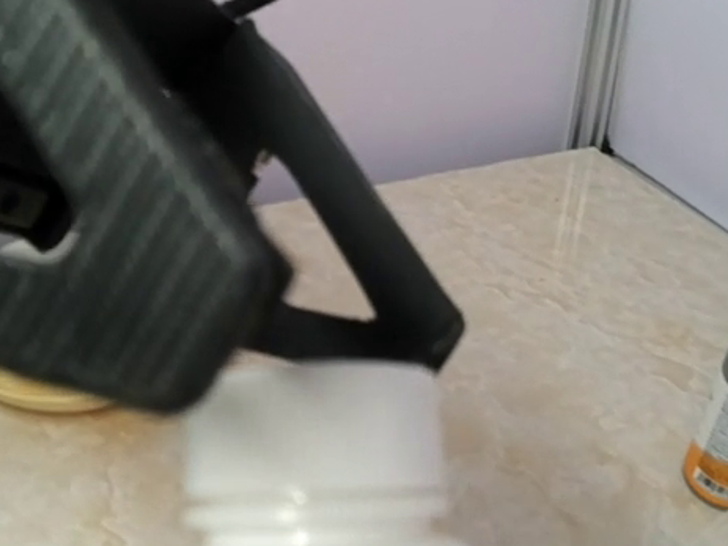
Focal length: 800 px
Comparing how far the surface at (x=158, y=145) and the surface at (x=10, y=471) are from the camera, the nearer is the surface at (x=158, y=145).
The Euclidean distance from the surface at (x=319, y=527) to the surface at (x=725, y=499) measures 0.44 m.
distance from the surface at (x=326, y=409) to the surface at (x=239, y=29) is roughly 0.11 m
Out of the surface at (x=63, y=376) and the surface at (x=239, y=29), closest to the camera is the surface at (x=63, y=376).
